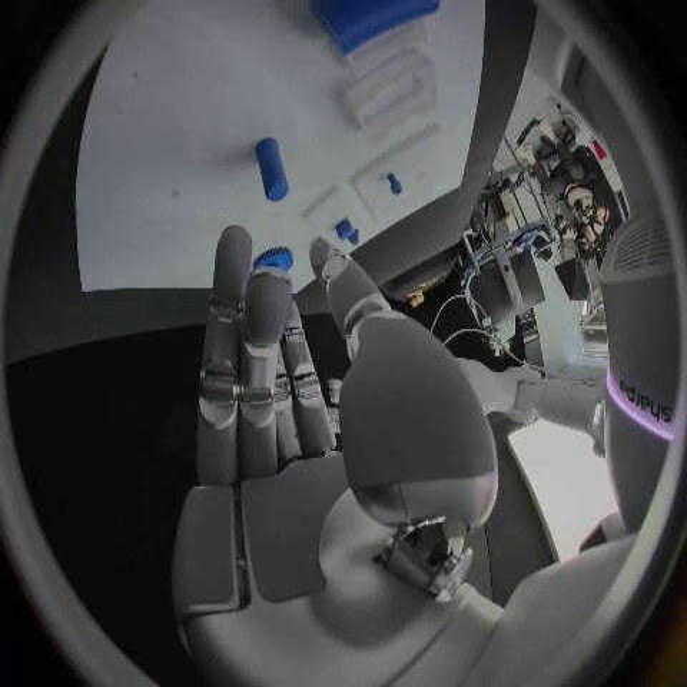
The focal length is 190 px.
1. Along the camera's optical axis, how much farther is point 345,201 than the short peg seen at 269,168?
By about 11.5 centimeters.
2. I want to know how far point 298,259 is from the camera.
Roughly 29.7 centimeters from the viewpoint.
3. Which is farther from the spot the photo was taken from, point 503,248 or point 281,173?
Point 503,248 is the farther one.
4. the depth at point 181,345?
Point 181,345 sits about 28.3 centimeters away.
5. Point 275,188 or point 398,175: which one is nearer the camera?
Point 275,188.
6. Estimate the distance that separates point 275,188 and the short peg seen at 269,168.
That's roughly 1.4 centimeters.
7. How far is point 281,173 to point 398,175?
Roughly 16.5 centimeters.
